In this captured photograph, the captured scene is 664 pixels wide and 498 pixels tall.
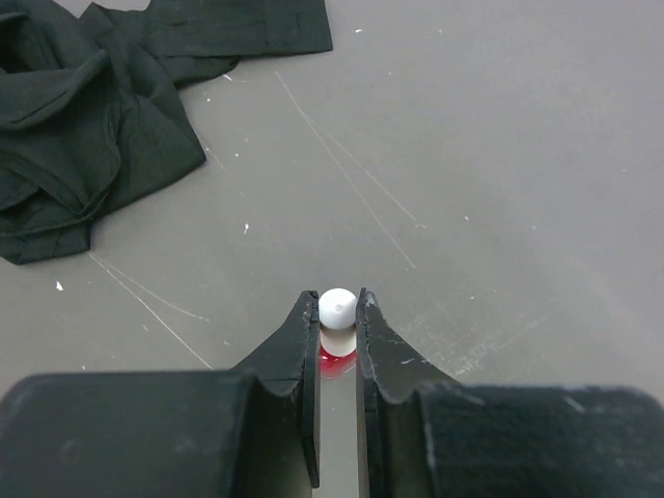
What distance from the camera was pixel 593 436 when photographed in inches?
1.19

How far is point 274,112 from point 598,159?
0.230m

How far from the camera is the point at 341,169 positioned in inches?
10.66

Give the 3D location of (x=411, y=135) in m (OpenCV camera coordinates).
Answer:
(0.052, -0.080, 0.283)

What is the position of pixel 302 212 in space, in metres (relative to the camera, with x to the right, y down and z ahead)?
(-0.022, -0.024, 0.258)

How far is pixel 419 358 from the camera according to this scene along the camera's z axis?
0.087 meters

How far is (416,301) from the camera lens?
0.784ft

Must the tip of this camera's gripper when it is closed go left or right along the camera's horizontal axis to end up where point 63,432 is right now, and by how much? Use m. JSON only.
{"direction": "left", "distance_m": 0.022}

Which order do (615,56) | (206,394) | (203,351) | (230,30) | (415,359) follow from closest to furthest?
1. (206,394)
2. (415,359)
3. (203,351)
4. (230,30)
5. (615,56)

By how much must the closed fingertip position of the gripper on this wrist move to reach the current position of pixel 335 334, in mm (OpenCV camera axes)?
(-2, 10, -8)

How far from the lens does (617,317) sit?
9.40 inches

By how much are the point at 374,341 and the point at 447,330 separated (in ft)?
0.490

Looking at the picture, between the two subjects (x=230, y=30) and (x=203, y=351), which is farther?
(x=230, y=30)

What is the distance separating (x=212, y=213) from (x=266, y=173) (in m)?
0.044

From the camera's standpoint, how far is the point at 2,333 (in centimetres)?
22.4

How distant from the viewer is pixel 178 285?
23.8 centimetres

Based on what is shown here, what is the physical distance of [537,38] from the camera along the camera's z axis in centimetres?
32.3

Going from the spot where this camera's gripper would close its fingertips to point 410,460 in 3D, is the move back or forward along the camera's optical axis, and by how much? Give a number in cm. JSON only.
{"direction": "back", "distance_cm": 10.5}

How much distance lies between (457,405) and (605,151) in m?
0.320

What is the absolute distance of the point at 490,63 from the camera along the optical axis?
311 mm

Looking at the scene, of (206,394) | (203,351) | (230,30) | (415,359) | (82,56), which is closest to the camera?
(206,394)

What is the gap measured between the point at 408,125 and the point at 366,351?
0.229 metres

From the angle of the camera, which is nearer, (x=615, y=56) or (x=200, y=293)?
(x=200, y=293)

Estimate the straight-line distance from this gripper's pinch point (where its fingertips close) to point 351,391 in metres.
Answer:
0.091

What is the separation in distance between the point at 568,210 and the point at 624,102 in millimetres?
112

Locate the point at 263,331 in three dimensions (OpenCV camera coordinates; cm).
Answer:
(-4.2, 4.6, 22.9)

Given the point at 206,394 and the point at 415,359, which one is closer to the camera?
the point at 206,394
